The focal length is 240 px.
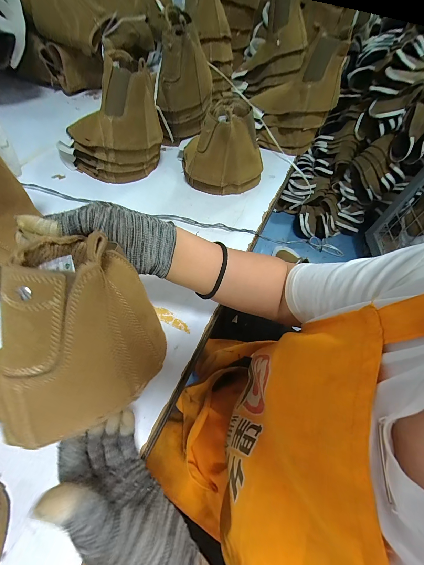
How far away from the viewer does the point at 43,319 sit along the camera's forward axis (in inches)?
6.34

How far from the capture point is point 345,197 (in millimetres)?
1573

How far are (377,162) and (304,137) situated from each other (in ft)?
3.468

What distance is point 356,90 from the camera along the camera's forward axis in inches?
58.67

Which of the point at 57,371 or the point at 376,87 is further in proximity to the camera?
the point at 376,87

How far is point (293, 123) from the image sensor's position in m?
0.633

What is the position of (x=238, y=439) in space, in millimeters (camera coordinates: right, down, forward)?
(31, 184, 284)

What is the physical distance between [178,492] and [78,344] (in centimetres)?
39.3

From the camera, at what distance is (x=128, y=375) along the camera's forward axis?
20.9 cm

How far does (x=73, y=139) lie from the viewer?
52.1 cm

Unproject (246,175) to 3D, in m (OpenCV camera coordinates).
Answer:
(0.079, -0.241, 0.547)

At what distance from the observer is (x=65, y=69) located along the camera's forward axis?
29.58 inches

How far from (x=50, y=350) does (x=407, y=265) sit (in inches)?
11.41

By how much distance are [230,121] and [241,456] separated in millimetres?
525

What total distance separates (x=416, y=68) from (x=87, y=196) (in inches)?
71.14

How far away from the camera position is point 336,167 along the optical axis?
1.581 meters

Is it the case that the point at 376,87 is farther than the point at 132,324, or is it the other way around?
the point at 376,87

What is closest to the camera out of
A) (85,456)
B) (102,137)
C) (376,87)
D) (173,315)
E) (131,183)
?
(85,456)

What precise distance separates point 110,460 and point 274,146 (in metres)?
0.780

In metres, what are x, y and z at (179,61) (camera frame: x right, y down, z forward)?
(-0.066, -0.451, 0.496)

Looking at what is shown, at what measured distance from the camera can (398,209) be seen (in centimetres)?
128.7

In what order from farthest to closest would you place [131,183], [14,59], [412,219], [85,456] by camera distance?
[412,219] > [14,59] > [131,183] > [85,456]
